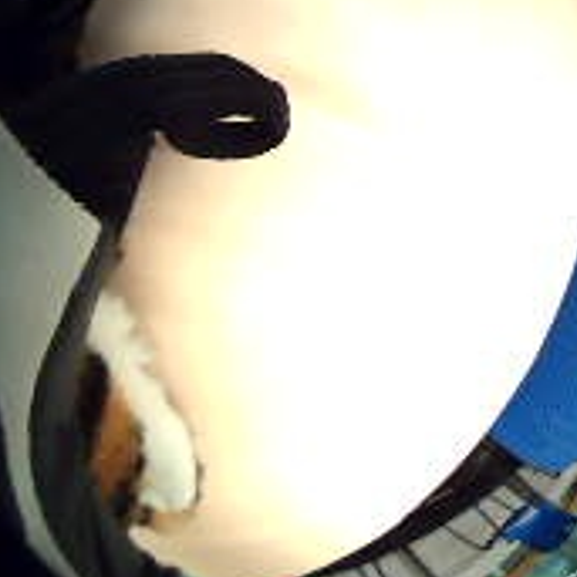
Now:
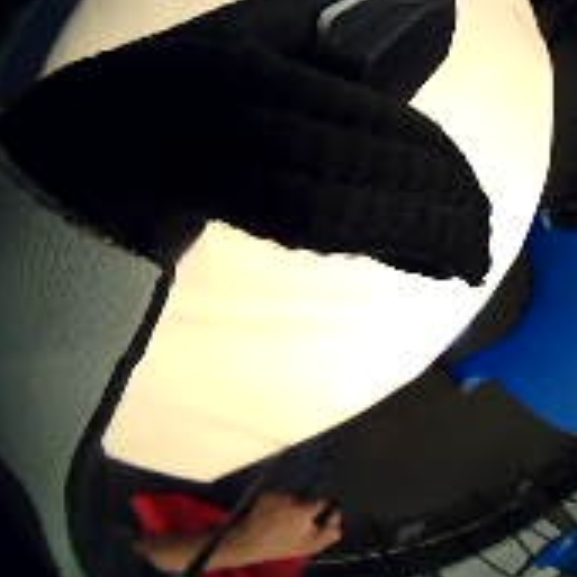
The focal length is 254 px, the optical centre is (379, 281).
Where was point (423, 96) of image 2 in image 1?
[469, 47]
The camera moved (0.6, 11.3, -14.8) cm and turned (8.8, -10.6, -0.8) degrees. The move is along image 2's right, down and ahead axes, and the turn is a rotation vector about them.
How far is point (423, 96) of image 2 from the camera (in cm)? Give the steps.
Match in image 1: (469, 47)
Lens distortion: too large to triangulate
Depth by eye ≈ 23.0 cm
